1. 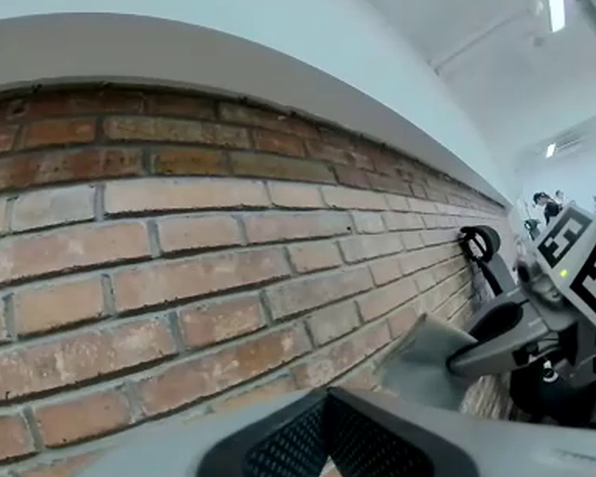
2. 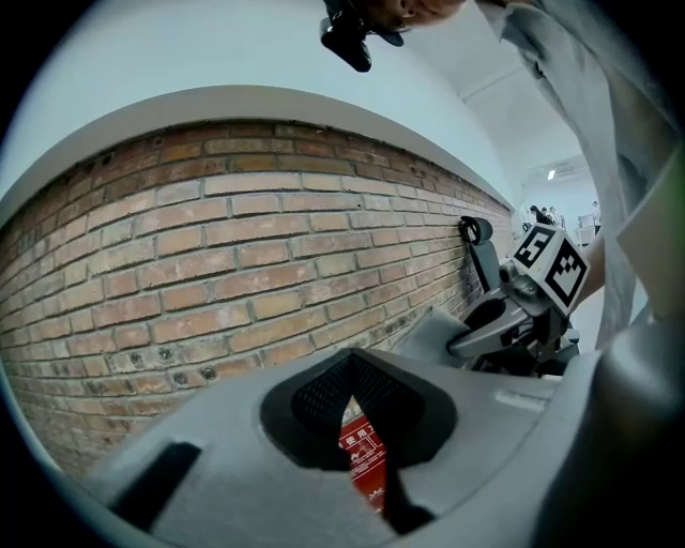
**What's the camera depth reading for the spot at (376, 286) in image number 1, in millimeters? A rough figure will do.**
456

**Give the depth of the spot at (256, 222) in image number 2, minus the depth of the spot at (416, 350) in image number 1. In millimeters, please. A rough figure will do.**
145

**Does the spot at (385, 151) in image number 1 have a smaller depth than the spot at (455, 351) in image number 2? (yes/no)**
no

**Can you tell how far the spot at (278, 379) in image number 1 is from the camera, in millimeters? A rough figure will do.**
278

